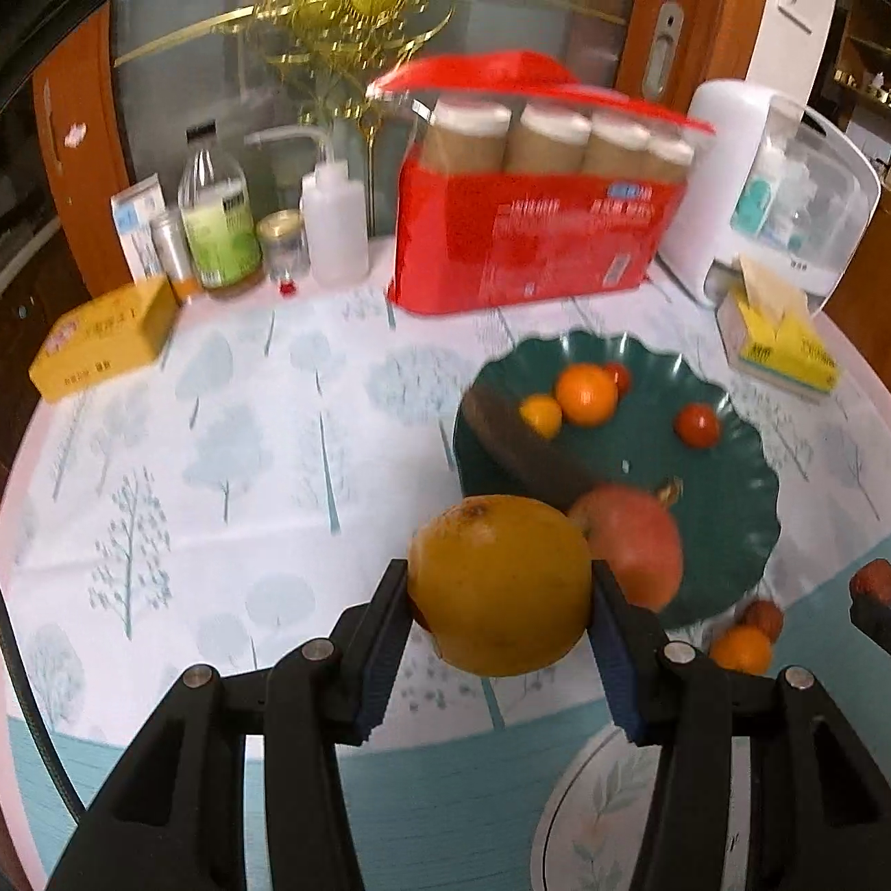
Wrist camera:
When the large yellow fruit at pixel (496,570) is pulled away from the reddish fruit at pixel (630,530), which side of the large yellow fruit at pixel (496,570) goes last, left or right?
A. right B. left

A

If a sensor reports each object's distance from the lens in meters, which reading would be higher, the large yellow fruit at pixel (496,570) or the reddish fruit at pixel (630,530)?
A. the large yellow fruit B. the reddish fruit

B

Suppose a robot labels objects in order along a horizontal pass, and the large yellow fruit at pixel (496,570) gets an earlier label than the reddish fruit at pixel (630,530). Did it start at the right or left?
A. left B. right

A

